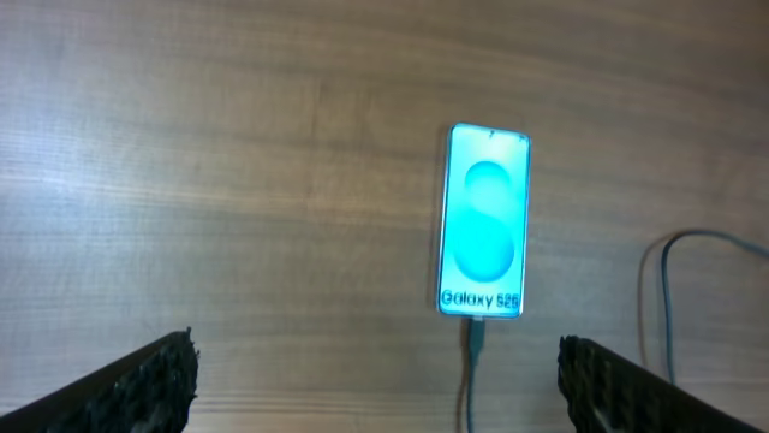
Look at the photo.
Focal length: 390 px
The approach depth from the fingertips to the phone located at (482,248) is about 7.4 inches.
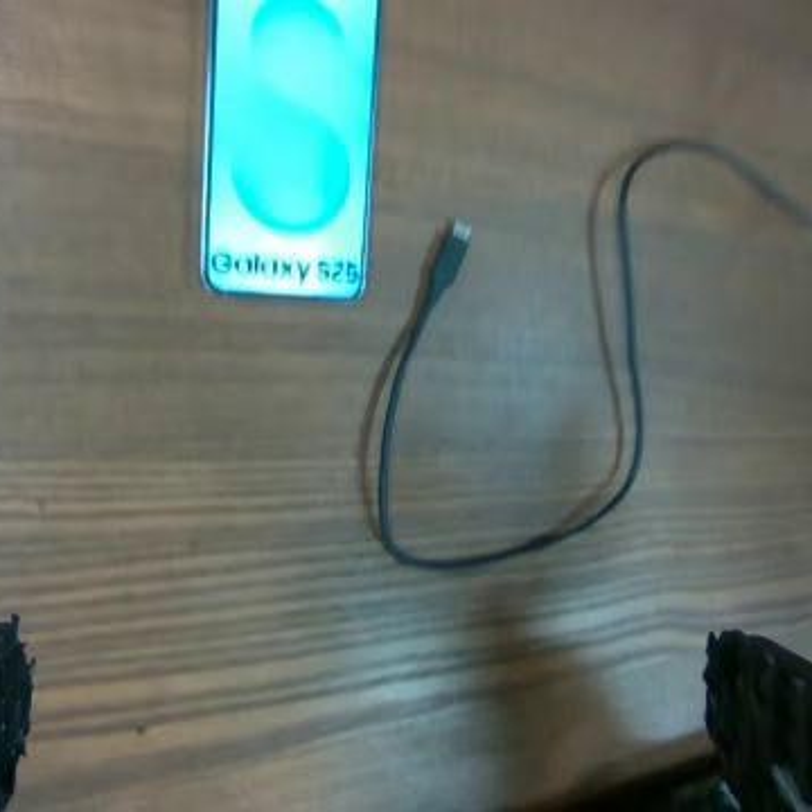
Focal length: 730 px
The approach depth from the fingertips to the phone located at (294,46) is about 10.0 inches.
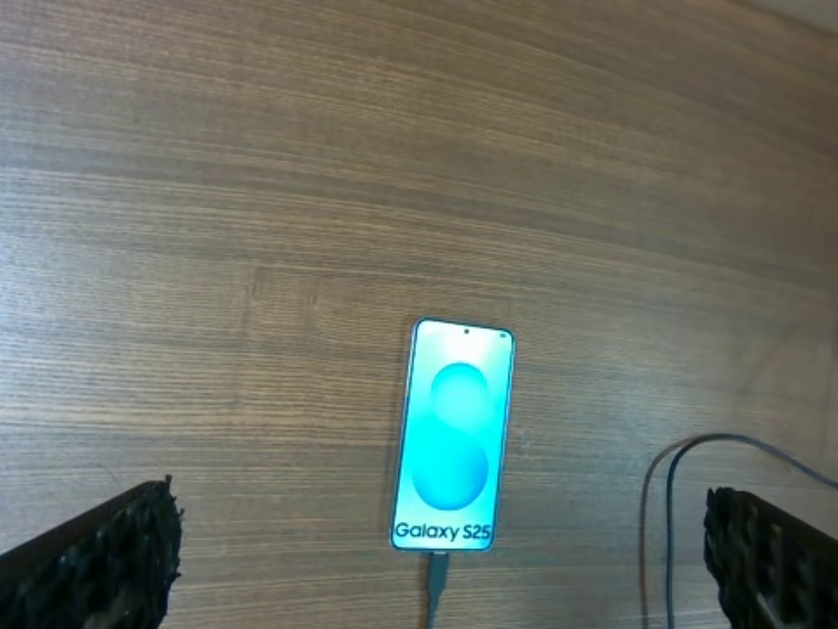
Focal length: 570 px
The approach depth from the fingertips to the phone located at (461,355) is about 9.9 inches.
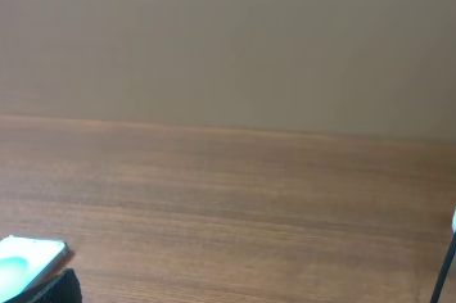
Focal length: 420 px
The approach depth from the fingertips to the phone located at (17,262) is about 8.4 inches.
